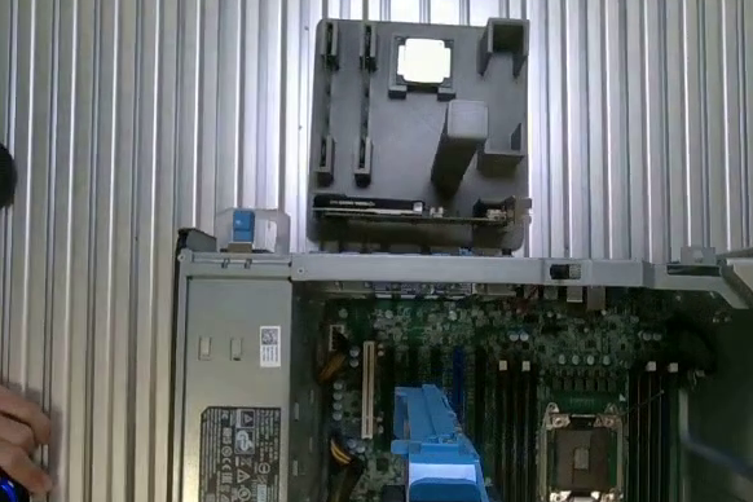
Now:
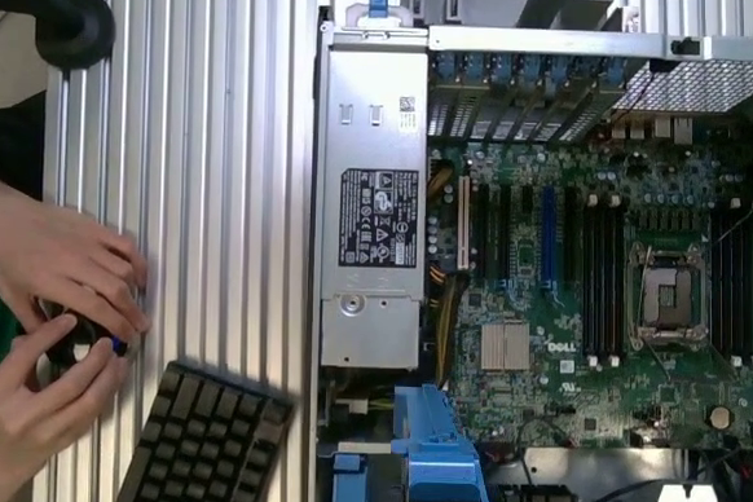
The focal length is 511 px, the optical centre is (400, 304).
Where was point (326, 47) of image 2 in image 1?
[184, 277]
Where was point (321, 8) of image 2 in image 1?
[180, 231]
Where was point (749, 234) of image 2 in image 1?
[668, 394]
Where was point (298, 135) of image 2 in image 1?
hidden
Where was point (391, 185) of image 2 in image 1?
[252, 424]
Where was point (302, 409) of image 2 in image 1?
out of view
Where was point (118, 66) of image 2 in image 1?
[20, 215]
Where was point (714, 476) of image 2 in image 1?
out of view
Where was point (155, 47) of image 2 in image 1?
[58, 195]
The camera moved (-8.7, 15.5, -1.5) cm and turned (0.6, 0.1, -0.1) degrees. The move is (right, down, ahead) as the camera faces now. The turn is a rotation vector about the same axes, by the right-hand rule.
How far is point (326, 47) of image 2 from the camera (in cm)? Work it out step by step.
Match in image 1: (184, 277)
Lens distortion: small
Corrected for the turn = (184, 277) rotated by (-0.6, -0.1, 0.1) degrees = (183, 282)
Shift in y = 282 - 47 = 235 px
Pixels from centre = 282 - 304 = -22 px
Depth = (focal length · move down - pixels from centre · move ahead) / shift = (511 · 15.5 - (-22) · (-1.5)) / 235 = (7920.5 - 33) / 235 = 7887.5 / 235 = 33.6 cm
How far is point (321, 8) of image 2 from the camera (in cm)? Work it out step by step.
Match in image 1: (180, 231)
Lens distortion: small
Corrected for the turn = (180, 231) rotated by (-0.6, -0.1, 0.1) degrees = (179, 236)
Shift in y = 236 - 8 = 228 px
Pixels from centre = 236 - 304 = -68 px
Depth = (focal length · move down - pixels from centre · move ahead) / shift = (511 · 15.5 - (-68) · (-1.5)) / 228 = (7920.5 - 102) / 228 = 7818.5 / 228 = 34.3 cm
